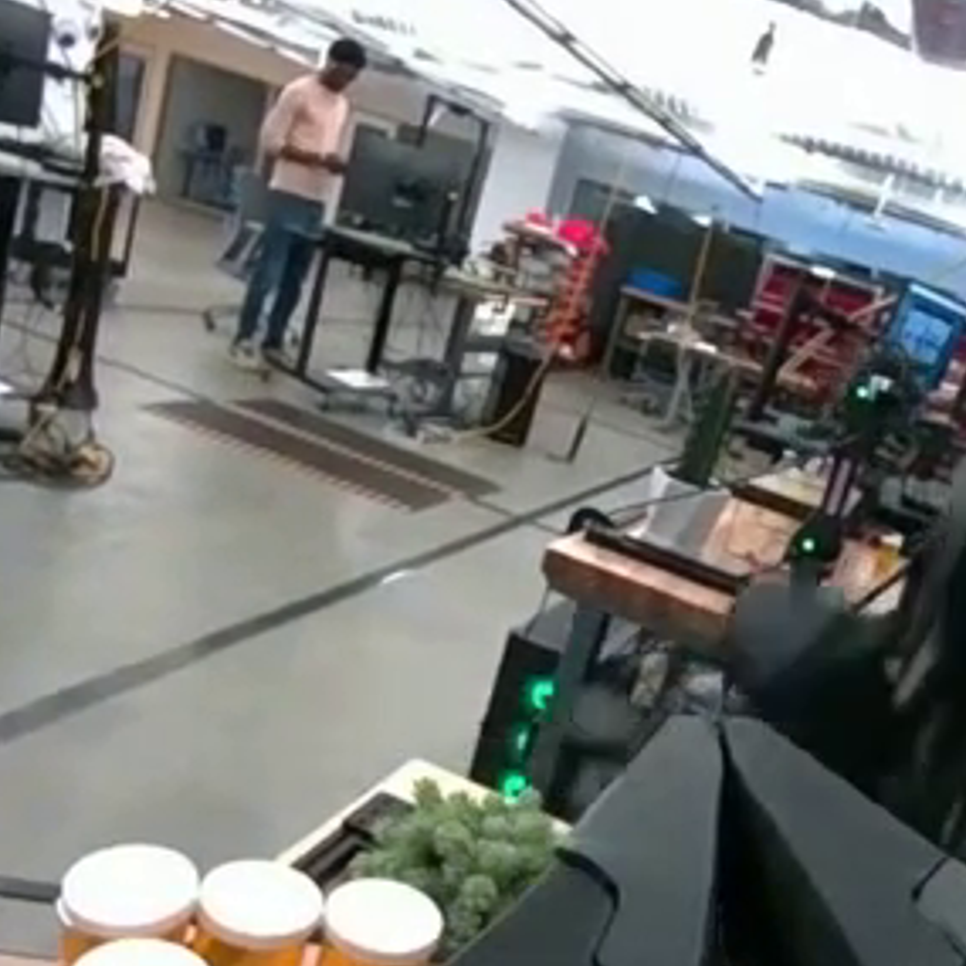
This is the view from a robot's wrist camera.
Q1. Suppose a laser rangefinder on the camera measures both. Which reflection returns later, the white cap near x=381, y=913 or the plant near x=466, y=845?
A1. the plant

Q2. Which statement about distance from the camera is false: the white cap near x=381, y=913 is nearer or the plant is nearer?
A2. the plant is nearer

